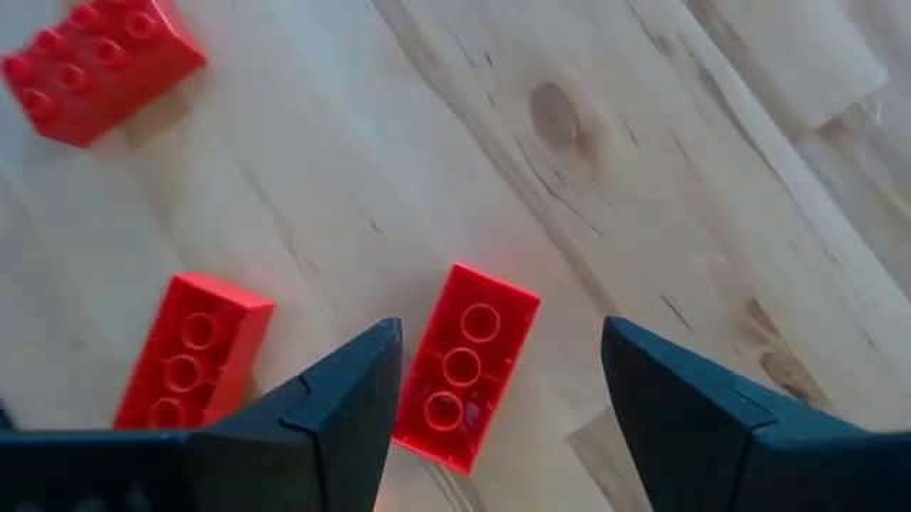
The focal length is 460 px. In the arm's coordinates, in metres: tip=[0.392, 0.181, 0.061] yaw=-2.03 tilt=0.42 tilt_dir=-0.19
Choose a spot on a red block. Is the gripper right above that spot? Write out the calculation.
Red block: at (486, 310)
Where the gripper would land: (513, 318)
Offset right in the picture ≈ -0.009 m
Offset up in the picture ≈ 0.002 m
Picture right, in the arm's axes = (cos(yaw), sin(yaw)) = (cos(-2.03), sin(-2.03)) = (-0.443, -0.896)
Picture up, in the arm's axes = (-sin(yaw), cos(yaw)) = (0.896, -0.443)
Move = offset right * picture right + offset up * picture up = -0.009 * (-0.443, -0.896) + 0.002 * (0.896, -0.443) = (0.006, 0.007) m
Goal = tip + move = (0.392, 0.181) + (0.006, 0.007) = (0.398, 0.188) m
Length of the move = sqrt(0.006^2 + 0.007^2) = 0.009 m
Lined up (within 0.02 m)? 0.009 < 0.02, so yes
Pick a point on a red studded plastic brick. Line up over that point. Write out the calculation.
Red studded plastic brick: at (188, 383)
Where the gripper would land: (513, 318)
Offset right in the picture ≈ -0.114 m
Offset up in the picture ≈ -0.025 m
Picture right, in the arm's axes = (cos(yaw), sin(yaw)) = (cos(-2.03), sin(-2.03)) = (-0.443, -0.896)
Picture up, in the arm's axes = (-sin(yaw), cos(yaw)) = (0.896, -0.443)
Move = offset right * picture right + offset up * picture up = -0.114 * (-0.443, -0.896) + (-0.025) * (0.896, -0.443) = (0.028, 0.113) m
Goal = tip + move = (0.392, 0.181) + (0.028, 0.113) = (0.420, 0.294) m
Length of the move = sqrt(0.028^2 + 0.113^2) = 0.116 m
Already lined up (within 0.02 m)? 0.116 >= 0.02, so no
